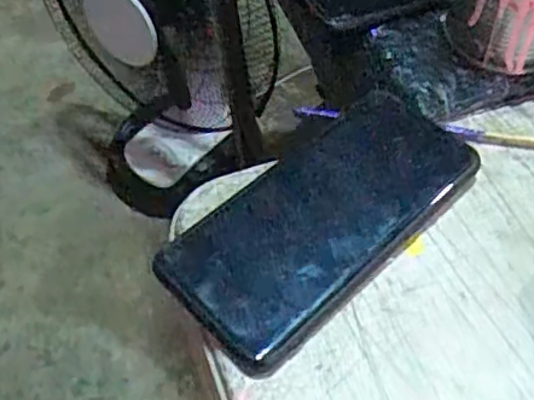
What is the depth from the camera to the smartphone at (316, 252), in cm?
34.8
